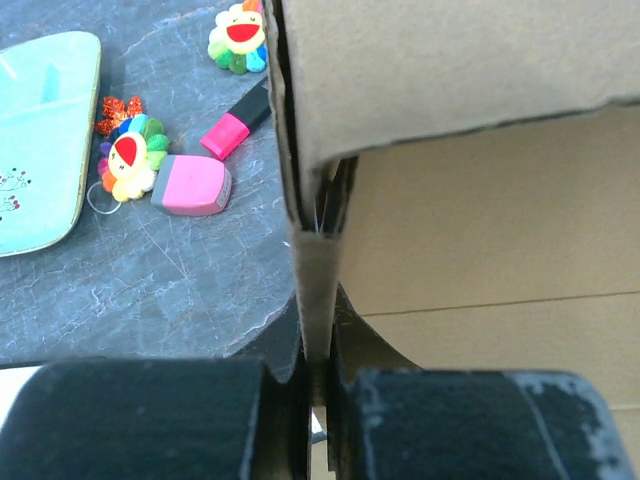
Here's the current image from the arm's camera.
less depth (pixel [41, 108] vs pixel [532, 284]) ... pixel [532, 284]
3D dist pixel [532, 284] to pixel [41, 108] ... 422 millimetres
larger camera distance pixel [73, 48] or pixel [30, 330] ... pixel [73, 48]
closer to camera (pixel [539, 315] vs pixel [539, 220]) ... pixel [539, 220]
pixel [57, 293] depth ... 299 millimetres
